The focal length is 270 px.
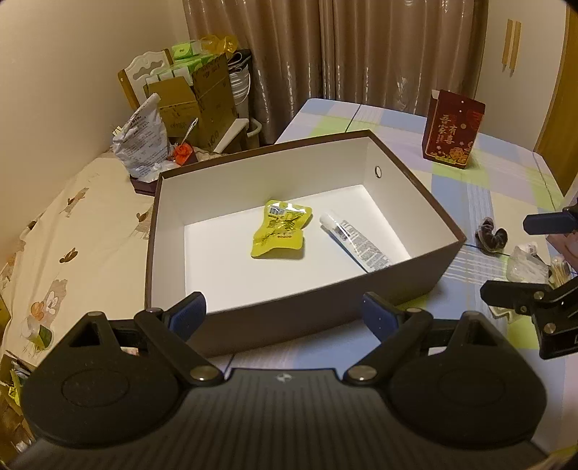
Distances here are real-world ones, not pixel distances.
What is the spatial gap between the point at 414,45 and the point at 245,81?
1.019 m

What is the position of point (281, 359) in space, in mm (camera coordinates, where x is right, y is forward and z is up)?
(-3, 299, -155)

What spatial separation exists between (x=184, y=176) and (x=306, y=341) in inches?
11.53

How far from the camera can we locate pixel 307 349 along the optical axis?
0.998 ft

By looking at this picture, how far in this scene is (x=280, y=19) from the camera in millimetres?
1228

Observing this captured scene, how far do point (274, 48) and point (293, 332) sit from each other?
168.5 centimetres

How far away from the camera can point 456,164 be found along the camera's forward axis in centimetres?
50.8

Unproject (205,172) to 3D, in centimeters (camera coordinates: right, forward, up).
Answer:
(-11.8, 39.2, 8.8)

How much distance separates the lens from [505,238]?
34.2 centimetres

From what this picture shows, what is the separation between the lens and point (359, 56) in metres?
1.292

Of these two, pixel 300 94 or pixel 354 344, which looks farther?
pixel 300 94

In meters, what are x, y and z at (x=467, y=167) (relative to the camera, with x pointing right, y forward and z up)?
(0.429, 0.512, 0.148)

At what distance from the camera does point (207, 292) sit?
1.219ft

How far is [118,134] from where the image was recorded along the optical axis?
34.27 inches

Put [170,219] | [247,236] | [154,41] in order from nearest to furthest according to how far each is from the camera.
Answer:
[170,219]
[247,236]
[154,41]

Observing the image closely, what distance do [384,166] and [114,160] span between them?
1.374 metres

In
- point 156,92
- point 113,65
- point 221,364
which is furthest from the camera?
point 113,65

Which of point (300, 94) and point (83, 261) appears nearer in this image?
point (83, 261)

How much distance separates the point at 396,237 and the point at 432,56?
1.392 metres

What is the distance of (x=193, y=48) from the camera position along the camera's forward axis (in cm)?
109.5

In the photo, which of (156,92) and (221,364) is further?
(156,92)

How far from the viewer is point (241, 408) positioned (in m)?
0.048

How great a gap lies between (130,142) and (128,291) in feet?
1.993
